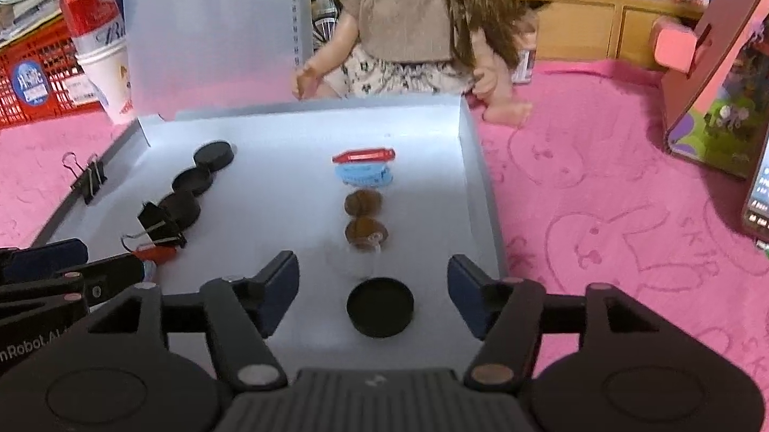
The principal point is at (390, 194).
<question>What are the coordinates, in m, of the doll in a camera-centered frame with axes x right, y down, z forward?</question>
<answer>(0.027, -0.132, 0.326)</answer>
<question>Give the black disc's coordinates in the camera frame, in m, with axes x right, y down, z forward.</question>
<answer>(0.001, 0.071, 0.190)</answer>
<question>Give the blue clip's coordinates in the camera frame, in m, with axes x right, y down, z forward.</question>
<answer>(-0.010, 0.008, 0.271)</answer>
